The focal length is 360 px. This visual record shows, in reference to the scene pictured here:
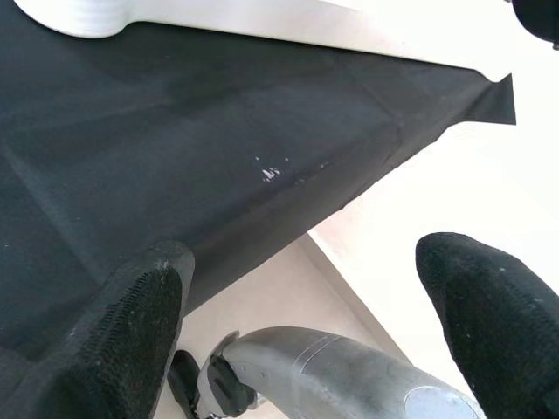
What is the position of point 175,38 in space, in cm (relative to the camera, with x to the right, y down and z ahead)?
(-6.3, -10.9, 22.8)

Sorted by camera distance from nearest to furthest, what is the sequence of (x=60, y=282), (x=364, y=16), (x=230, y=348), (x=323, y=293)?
1. (x=60, y=282)
2. (x=364, y=16)
3. (x=230, y=348)
4. (x=323, y=293)

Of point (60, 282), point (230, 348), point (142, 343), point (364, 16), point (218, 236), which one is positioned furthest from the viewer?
point (230, 348)

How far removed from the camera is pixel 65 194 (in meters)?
0.151

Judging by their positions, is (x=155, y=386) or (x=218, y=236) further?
(x=218, y=236)

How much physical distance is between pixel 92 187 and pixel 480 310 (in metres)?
0.151

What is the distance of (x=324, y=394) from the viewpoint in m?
0.317

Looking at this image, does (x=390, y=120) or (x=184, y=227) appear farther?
(x=390, y=120)

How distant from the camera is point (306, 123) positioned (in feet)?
0.835

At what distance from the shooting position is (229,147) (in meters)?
0.210

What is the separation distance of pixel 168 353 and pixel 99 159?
4.51 inches

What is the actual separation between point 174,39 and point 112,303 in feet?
0.667

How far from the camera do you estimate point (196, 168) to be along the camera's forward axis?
7.50 inches

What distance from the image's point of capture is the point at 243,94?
0.237m

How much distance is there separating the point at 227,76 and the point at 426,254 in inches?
7.34

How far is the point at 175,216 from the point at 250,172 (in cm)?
5.5

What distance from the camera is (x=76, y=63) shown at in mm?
182

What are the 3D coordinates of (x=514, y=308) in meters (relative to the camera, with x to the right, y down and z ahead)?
(0.045, 0.018, 0.068)

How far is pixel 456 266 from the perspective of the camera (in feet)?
0.274

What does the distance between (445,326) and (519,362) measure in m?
0.024

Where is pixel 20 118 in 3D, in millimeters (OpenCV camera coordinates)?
(-110, -40, 157)

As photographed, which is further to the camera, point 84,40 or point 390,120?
point 390,120

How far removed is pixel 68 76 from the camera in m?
0.177
